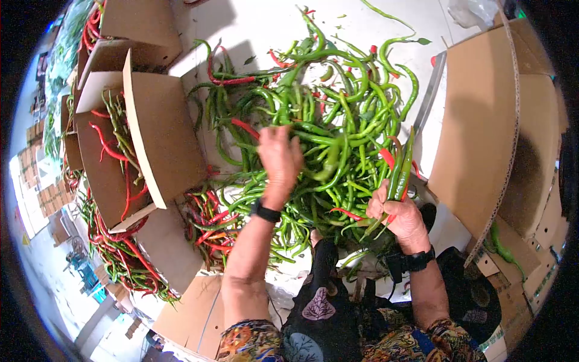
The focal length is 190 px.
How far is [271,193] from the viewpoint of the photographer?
343 millimetres

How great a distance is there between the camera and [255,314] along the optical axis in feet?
0.712

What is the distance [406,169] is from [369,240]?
14.97 inches

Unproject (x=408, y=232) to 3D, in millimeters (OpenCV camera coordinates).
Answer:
(219, 107, 285)

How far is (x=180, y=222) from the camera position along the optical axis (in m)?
0.606

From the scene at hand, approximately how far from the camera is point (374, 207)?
0.946 ft

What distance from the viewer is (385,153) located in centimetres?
27.5

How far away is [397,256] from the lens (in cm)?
30.2

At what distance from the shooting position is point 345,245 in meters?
0.565

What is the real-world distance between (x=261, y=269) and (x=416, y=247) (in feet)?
0.976

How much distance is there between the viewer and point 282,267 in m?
0.665

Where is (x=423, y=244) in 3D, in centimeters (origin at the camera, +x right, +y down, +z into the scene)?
(25.2, 13.3, 27.2)

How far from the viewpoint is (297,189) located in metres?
0.439

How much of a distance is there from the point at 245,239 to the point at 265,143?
7.75 inches

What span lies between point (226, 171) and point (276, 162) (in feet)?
0.854

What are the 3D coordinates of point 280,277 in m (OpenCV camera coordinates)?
(-0.048, 0.427, 0.689)
